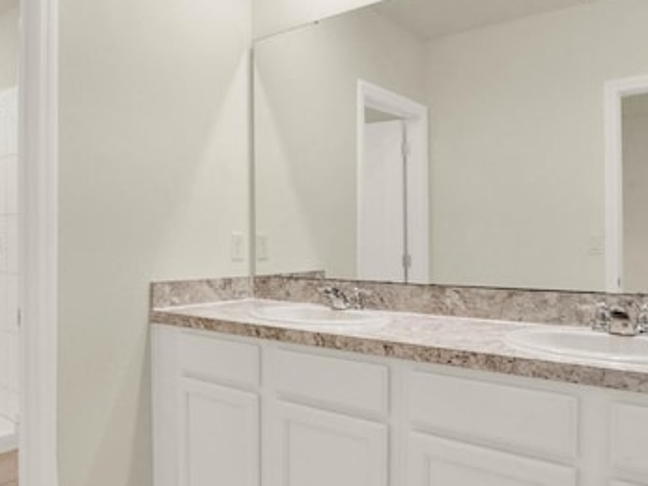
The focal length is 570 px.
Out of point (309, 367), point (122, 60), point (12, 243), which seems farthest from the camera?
point (12, 243)

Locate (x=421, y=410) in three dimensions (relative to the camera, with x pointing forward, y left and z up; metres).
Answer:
(1.43, -0.24, -0.41)

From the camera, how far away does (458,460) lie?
1372 mm

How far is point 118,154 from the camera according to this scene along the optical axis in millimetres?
1971

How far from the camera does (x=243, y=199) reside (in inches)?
96.9

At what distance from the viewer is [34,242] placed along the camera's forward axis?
5.70ft

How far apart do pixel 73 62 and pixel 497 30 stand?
142 cm

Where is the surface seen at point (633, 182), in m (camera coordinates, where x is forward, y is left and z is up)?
(1.72, -0.90, 0.18)

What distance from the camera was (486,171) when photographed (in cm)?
197

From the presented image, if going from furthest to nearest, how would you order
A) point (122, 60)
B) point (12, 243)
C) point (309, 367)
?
1. point (12, 243)
2. point (122, 60)
3. point (309, 367)

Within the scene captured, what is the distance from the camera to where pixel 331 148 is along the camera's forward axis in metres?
2.36

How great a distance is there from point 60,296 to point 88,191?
360 millimetres

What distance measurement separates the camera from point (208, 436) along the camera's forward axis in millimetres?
1902

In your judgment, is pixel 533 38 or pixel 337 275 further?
pixel 337 275

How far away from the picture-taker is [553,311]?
181 centimetres

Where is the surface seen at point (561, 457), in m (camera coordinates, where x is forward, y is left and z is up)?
(1.25, -0.50, -0.45)

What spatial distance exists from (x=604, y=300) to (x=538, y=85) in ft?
2.30

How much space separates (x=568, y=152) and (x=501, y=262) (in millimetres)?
401

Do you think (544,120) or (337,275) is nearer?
(544,120)

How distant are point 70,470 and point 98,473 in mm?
110

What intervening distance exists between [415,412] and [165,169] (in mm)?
1285

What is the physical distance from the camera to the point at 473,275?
1957 millimetres
